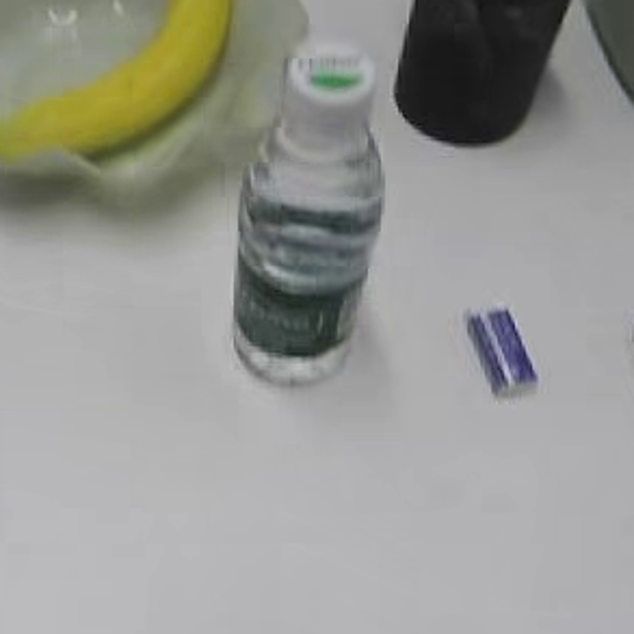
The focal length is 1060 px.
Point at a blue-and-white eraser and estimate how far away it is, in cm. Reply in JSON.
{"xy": [494, 336], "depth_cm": 51.7}
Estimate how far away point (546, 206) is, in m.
0.572
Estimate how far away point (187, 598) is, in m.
0.454
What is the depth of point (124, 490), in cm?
47.6
